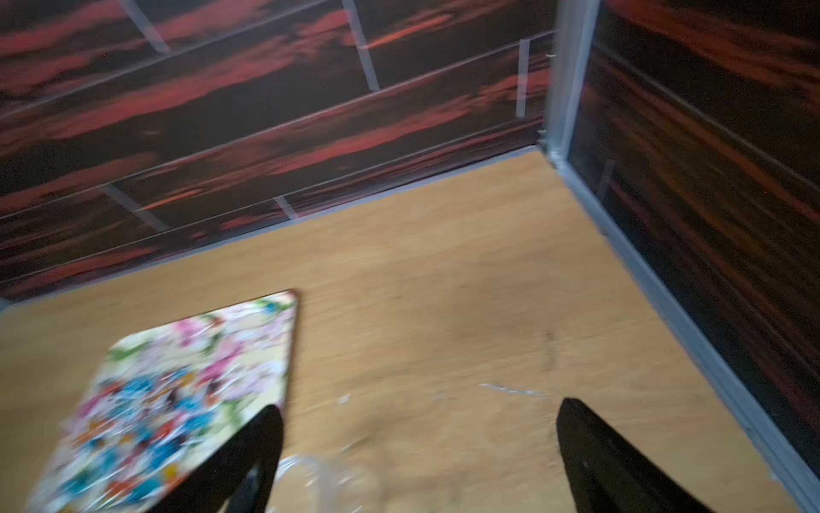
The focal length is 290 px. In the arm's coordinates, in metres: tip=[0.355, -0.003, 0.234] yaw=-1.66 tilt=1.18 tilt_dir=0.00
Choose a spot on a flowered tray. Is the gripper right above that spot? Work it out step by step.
Flowered tray: at (189, 376)
Going straight down, the gripper lands at: (468, 480)
Gap right in the image ≈ -0.358 m
Gap up in the image ≈ 0.107 m
Image right, in the arm's axes = (cos(yaw), sin(yaw)) = (cos(-1.66), sin(-1.66)) = (-0.089, -0.996)
Image up, in the arm's axes = (-sin(yaw), cos(yaw)) = (0.996, -0.089)
Move = gap right × image right + gap up × image up = -0.358 × (-0.089, -0.996) + 0.107 × (0.996, -0.089) = (0.138, 0.347) m
Target = tip + move = (0.355, -0.003) + (0.138, 0.347) = (0.493, 0.344) m
Length of the move = √(0.138² + 0.347²) = 0.373 m
Lined up (within 0.02 m)? 0.373 ≥ 0.02, so no
